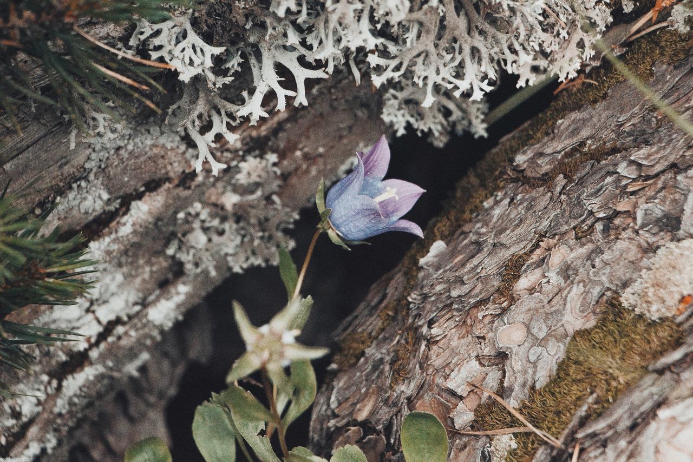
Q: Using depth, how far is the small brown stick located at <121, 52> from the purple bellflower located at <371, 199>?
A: 3.4 inches
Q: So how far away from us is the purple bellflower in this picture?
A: 8.2 inches
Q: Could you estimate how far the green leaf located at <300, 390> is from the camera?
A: 7.8 inches
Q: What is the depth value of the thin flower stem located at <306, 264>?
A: 8.1 inches
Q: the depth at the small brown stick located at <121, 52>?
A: 7.3 inches
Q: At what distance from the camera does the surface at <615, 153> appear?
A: 8.1 inches
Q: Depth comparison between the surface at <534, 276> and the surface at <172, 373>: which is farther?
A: the surface at <172, 373>
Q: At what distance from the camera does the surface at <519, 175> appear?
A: 8.9 inches
